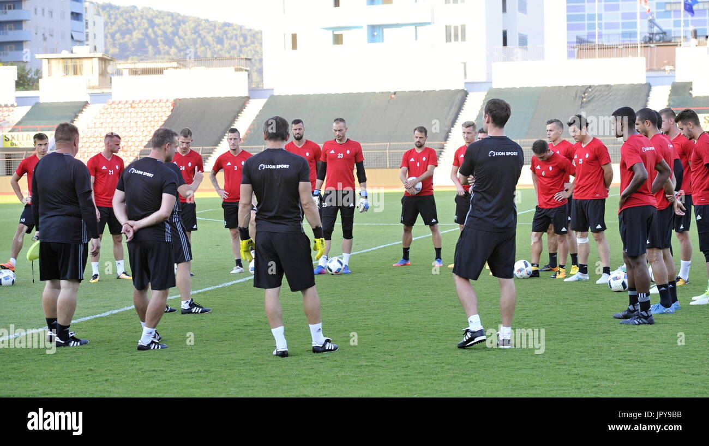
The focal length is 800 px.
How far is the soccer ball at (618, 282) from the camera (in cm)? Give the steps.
Opposite edges: (617, 270), (617, 292)
True span ≈ 29.6 cm
Span in pixels = 292 − 270 = 22 px
Depth = focal length × true span ÷ span in pixels = 800 × 29.6 ÷ 22 = 1076.4 cm
